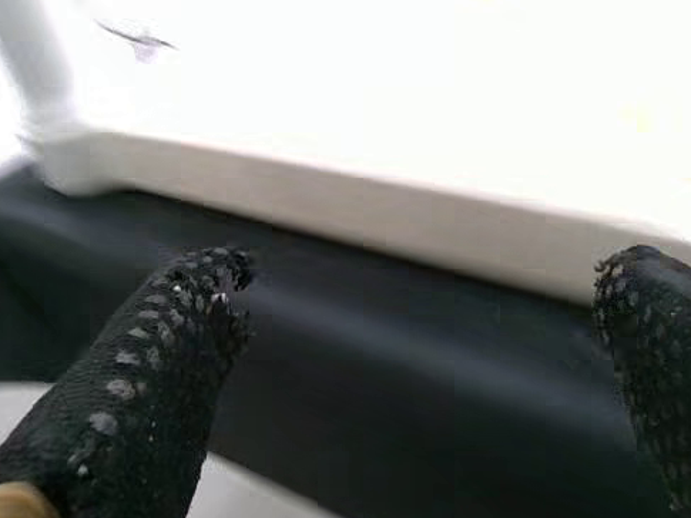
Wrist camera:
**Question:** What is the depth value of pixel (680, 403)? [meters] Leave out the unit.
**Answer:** 0.073

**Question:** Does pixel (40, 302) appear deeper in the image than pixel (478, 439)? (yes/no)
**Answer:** yes

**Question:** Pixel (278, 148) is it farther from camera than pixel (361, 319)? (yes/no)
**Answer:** yes

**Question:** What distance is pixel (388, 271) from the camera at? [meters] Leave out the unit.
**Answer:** 0.225

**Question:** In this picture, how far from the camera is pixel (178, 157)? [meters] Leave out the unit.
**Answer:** 0.274

